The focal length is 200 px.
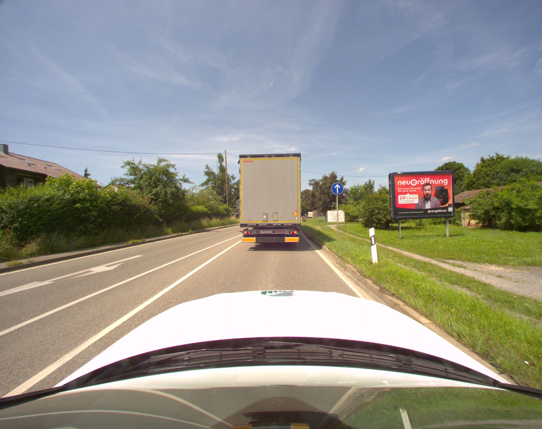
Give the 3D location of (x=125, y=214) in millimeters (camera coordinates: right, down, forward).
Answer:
(-9031, 61, 12301)

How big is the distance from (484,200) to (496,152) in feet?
117

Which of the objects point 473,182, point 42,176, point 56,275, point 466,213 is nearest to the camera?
point 56,275

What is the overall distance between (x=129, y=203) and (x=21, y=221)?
15.6 ft

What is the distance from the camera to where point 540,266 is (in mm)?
6737

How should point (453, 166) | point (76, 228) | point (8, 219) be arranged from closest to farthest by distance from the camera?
point (8, 219) → point (76, 228) → point (453, 166)

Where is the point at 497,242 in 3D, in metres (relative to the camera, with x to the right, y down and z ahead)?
(11.00, 1.40, 10.02)

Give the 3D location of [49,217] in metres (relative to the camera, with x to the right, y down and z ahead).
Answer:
(-9.23, 0.15, 8.32)

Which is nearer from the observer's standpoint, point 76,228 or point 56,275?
point 56,275

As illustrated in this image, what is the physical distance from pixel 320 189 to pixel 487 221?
2136cm

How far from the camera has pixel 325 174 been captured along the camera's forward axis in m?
37.4

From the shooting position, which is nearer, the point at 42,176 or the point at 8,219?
the point at 8,219

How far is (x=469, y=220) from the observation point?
1912 cm

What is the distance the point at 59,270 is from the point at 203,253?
399 centimetres

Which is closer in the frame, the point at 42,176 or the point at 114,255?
the point at 114,255

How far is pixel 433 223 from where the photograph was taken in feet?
69.6

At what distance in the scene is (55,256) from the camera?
7283 mm

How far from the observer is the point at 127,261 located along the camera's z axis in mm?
6741

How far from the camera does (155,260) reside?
690cm

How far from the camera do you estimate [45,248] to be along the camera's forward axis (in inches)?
309

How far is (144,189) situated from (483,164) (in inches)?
2198

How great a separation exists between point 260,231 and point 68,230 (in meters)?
8.96

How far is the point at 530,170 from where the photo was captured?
32899mm
